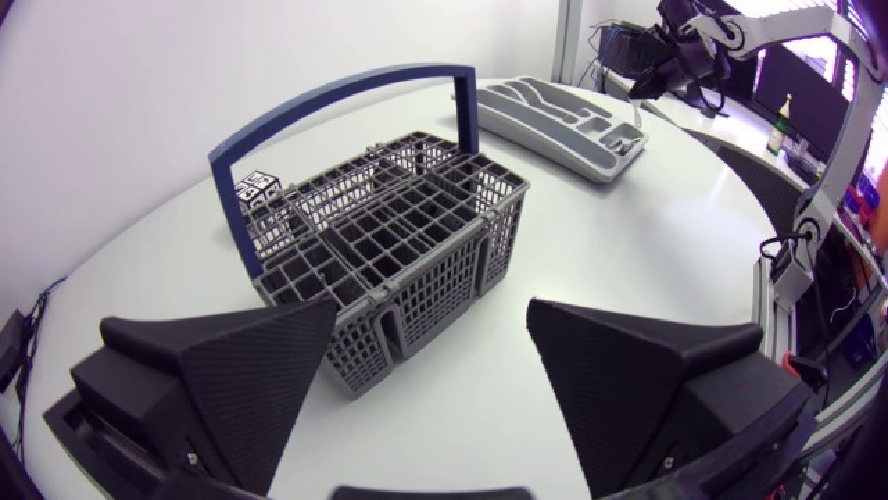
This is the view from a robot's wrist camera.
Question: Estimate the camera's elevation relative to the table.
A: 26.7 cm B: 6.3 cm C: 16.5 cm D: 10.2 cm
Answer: A

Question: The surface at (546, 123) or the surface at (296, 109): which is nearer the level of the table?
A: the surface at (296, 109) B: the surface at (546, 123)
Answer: B

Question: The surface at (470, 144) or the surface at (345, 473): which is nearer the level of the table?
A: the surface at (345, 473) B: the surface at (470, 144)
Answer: A

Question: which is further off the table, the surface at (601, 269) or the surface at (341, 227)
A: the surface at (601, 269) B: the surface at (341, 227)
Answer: B

